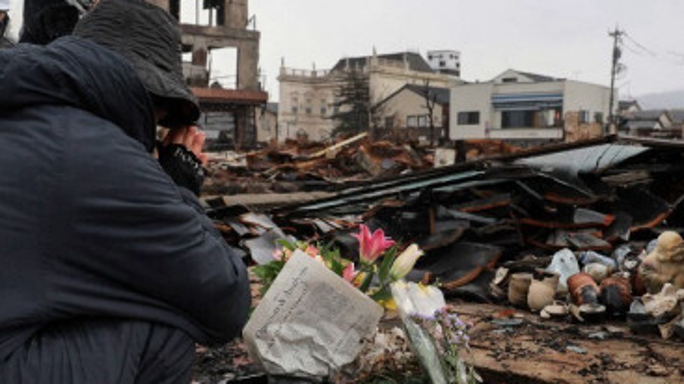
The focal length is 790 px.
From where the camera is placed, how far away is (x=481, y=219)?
6822mm

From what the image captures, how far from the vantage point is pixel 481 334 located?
476 cm

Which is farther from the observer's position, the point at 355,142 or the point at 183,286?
the point at 355,142

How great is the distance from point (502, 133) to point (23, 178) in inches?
2046

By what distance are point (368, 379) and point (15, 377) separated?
1416 mm

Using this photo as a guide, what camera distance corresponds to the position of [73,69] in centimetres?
179

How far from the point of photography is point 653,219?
7042mm

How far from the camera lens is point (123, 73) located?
1879mm

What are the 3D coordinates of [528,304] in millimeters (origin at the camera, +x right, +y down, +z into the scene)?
(1298, 786, 5493)

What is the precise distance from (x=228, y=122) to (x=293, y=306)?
33628 millimetres

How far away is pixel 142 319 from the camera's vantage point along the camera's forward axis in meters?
1.83

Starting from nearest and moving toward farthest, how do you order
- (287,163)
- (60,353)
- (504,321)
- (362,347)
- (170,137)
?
(60,353) → (170,137) → (362,347) → (504,321) → (287,163)

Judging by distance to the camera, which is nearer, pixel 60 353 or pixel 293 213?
pixel 60 353

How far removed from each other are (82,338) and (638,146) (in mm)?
7171

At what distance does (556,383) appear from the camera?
376 centimetres

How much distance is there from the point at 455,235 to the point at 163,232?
4.98 metres

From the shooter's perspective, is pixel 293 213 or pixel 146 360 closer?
pixel 146 360

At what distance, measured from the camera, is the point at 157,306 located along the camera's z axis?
1.85 meters

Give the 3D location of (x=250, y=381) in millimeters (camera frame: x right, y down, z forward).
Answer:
(-320, 662, 2747)

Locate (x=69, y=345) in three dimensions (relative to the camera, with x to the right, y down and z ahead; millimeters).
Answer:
(-599, 338, 1724)

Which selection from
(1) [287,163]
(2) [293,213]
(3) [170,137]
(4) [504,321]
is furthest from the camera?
(1) [287,163]

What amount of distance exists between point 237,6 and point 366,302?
4103 centimetres

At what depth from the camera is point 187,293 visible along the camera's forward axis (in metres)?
1.86
